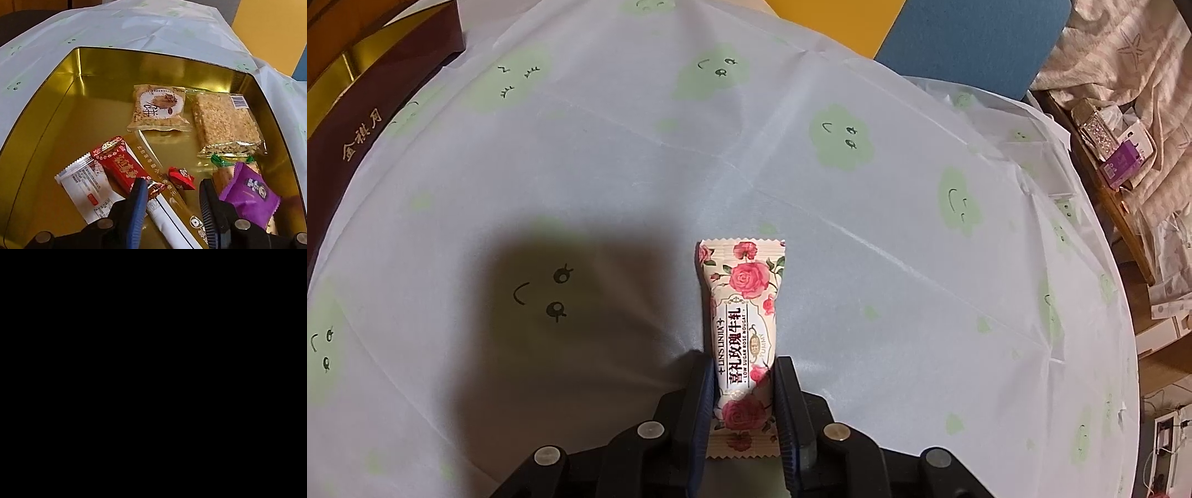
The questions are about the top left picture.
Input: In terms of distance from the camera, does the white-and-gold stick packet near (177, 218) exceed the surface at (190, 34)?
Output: No.
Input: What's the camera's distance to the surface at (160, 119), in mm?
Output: 240mm.
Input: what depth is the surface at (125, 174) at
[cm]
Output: 18.5cm.
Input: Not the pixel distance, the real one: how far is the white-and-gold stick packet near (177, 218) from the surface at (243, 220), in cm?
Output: 10.3cm.
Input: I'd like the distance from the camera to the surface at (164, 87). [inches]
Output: 11.2in.
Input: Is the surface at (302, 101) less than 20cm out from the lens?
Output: No.
